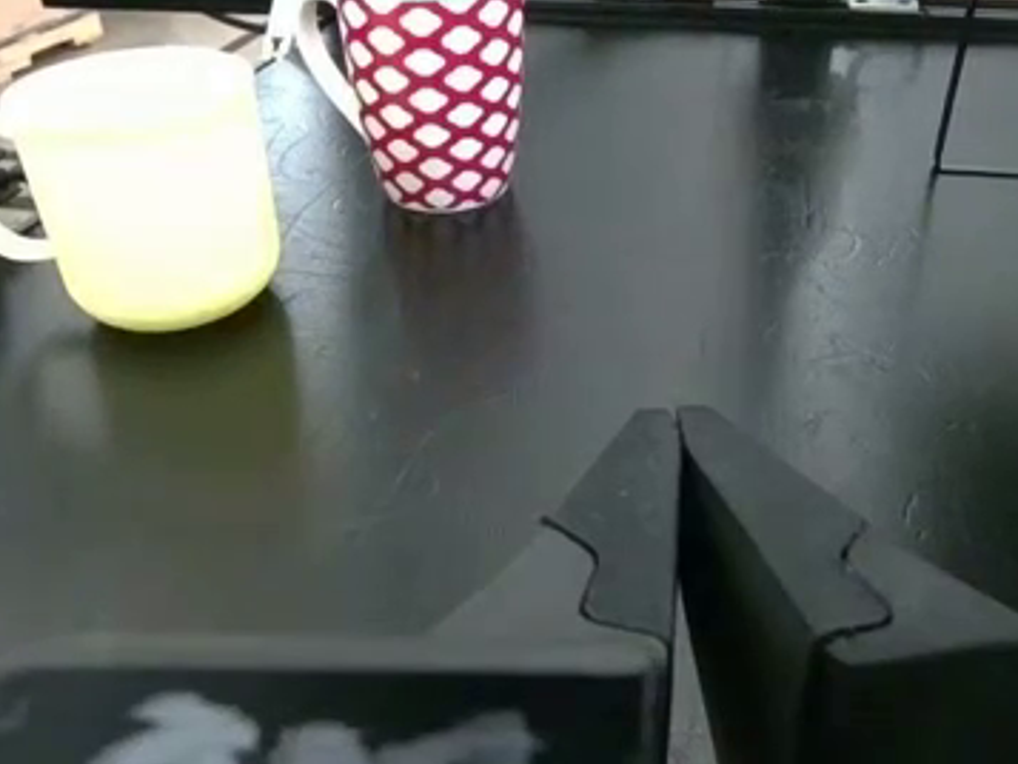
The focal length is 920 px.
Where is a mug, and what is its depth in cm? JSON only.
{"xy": [129, 124], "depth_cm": 31.2}
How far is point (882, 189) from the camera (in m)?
0.47
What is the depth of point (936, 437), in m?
0.31
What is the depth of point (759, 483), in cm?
8.1
